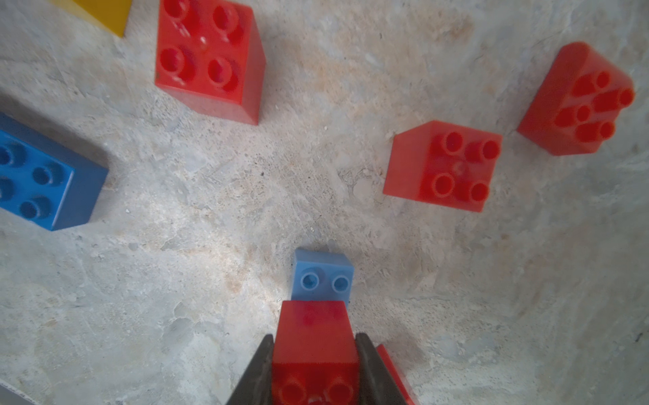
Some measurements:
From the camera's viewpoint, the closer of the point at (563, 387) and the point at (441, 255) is the point at (441, 255).
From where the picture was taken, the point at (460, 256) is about 14.6 cm away.
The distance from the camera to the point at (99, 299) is 13.3 cm.
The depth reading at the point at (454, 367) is 15.9 cm.
